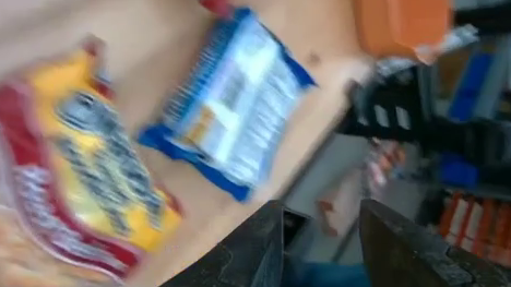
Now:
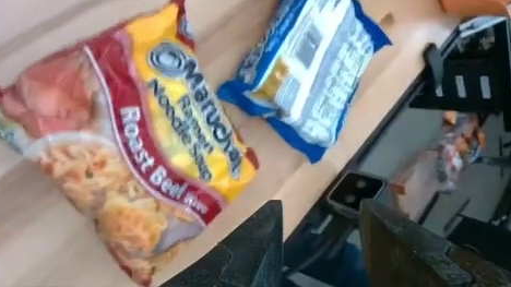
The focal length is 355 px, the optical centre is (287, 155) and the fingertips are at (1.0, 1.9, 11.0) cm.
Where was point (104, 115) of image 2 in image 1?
out of view
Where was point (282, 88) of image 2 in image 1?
[207, 133]
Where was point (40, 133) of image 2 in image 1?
out of view
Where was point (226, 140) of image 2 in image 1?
[145, 190]
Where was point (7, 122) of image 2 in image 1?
out of view
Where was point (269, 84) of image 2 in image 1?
[193, 129]
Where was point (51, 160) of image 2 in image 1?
out of view
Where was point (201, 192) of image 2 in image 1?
[115, 248]
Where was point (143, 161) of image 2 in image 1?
[46, 224]
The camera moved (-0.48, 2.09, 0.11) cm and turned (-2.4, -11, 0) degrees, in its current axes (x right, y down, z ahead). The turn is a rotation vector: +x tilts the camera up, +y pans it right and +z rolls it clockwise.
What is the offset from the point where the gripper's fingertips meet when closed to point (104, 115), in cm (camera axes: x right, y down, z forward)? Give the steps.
Same point in image 1: out of view, so can't triangulate
Estimated depth ≈ 16.2 cm
Right of the camera = (x − centre x) × depth ÷ focal length = (104 − 287) × 16.2 ÷ 355 = -8.4 cm
Down from the camera = (y − centre y) × depth ÷ focal length = (115 − 155) × 16.2 ÷ 355 = -1.8 cm
Offset = (right, down, depth) − fingertips = (-8.4, -1.8, 16.2) − (1.0, 1.9, 11.0) = (-9.4, -3.7, 5.2) cm
If I closed now, would that point be between the fingertips? no
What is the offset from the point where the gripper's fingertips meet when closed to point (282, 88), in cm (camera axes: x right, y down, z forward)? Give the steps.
Same point in image 1: (207, 133)
Lens distortion: small
Without the rotation = (207, 133) rotated by (2.4, 11, 0) degrees = (276, 119)
Parallax in y = 119 − 88 = 31 px
Pixels from centre = 119 − 155 = -36 px
Depth = (focal length × move down − pixels from centre × move ahead) ÷ parallax = (355 × 2.09 − (-36) × 0.11) ÷ 31 = (741.95 − (-3.96)) ÷ 31 = 745.91 ÷ 31 = 24.1 cm
Right of the camera = (x − centre x) × depth ÷ focal length = (282 − 287) × 24.1 ÷ 355 = -0.3 cm
Down from the camera = (y − centre y) × depth ÷ focal length = (88 − 155) × 24.1 ÷ 355 = -4.5 cm
Offset = (right, down, depth) − fingertips = (-0.3, -4.5, 24.1) − (1.0, 1.9, 11.0) = (-1.3, -6.4, 13.1) cm
If I closed now, would that point be between the fingertips? no
